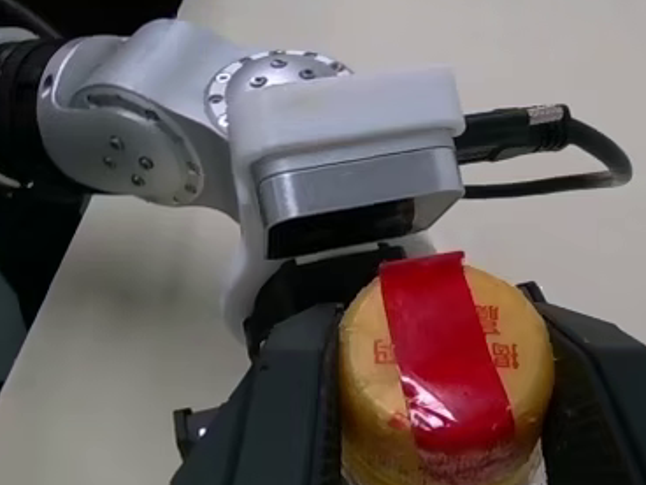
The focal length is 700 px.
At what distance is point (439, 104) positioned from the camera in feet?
0.483

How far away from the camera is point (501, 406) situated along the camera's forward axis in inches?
3.07

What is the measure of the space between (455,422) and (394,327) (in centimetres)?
1.5

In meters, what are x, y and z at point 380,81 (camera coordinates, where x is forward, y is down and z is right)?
(0.148, -0.034, 0.012)

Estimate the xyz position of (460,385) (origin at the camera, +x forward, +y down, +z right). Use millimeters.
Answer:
(80, 17, 16)

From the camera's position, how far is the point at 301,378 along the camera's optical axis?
0.075 m

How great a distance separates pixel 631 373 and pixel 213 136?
0.614ft

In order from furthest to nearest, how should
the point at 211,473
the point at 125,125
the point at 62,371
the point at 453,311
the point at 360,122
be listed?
the point at 62,371, the point at 125,125, the point at 360,122, the point at 453,311, the point at 211,473

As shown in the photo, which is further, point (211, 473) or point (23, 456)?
point (23, 456)

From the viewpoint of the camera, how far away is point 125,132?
0.817ft

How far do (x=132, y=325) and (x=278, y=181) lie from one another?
0.753 feet

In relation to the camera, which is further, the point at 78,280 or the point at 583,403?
the point at 78,280

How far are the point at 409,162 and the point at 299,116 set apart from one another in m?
0.025

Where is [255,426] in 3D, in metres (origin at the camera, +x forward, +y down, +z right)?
(0.069, 0.018, -0.007)

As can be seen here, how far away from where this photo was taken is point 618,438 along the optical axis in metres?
0.066

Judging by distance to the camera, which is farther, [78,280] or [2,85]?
[78,280]

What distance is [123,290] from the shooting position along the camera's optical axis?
1.207 feet

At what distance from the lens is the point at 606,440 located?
2.69 inches

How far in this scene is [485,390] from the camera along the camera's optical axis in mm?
79

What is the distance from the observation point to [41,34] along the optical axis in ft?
1.046

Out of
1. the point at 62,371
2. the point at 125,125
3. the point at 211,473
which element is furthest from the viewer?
the point at 62,371

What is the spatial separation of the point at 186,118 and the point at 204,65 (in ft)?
0.089
